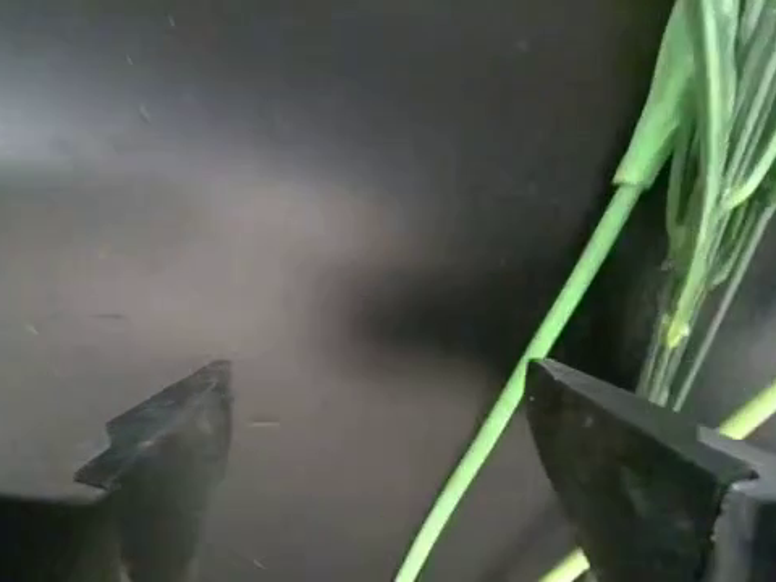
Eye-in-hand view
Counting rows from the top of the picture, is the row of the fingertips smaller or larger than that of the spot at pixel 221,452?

smaller

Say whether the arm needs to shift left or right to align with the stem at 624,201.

right

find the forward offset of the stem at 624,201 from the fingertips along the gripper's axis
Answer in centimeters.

1.9 cm

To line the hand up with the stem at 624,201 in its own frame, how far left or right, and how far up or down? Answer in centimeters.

right: 5.2 cm and up: 3.4 cm

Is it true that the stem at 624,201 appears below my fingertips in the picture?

no

